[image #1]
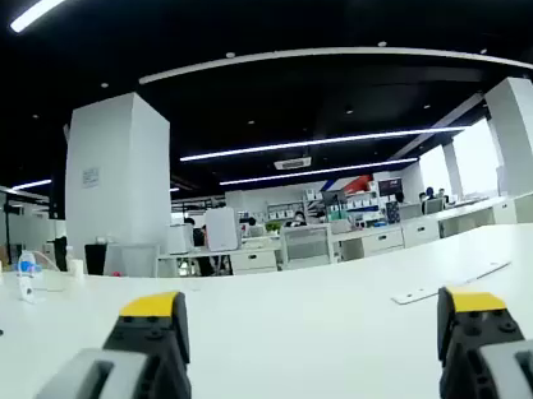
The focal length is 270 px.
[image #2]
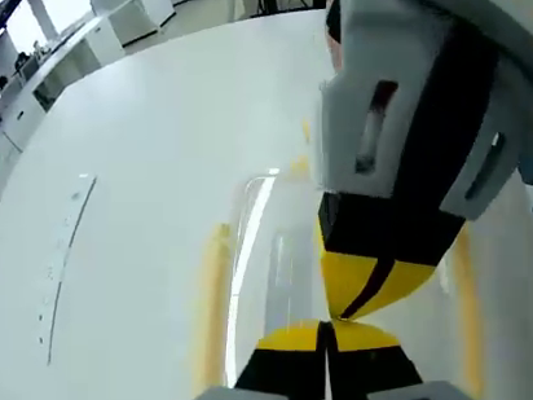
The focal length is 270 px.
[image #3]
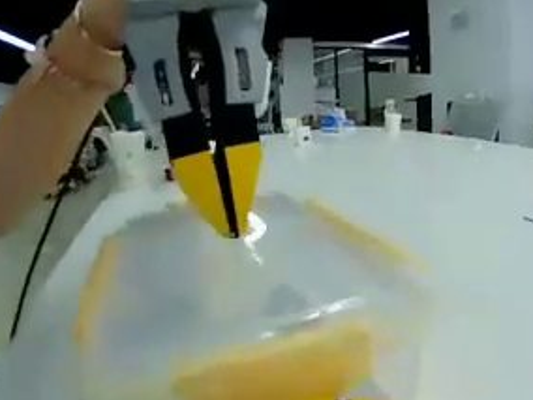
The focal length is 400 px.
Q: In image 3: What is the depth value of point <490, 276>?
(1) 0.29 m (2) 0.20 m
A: 1
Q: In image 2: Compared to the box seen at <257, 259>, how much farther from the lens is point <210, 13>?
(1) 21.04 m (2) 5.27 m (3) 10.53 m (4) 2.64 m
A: 4
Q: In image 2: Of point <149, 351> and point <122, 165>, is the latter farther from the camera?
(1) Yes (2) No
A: 1
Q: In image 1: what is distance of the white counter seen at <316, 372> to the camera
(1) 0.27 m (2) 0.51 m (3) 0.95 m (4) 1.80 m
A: 1
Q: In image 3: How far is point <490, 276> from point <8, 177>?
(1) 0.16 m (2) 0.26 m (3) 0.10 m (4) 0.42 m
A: 4
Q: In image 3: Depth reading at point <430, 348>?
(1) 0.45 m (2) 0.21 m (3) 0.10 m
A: 2
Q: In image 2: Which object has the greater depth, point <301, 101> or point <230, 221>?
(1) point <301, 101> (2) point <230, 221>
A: 1
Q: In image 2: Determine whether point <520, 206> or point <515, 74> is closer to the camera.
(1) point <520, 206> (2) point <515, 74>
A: 2
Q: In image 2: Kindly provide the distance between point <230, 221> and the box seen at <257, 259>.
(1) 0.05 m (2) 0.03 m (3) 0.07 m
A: 1
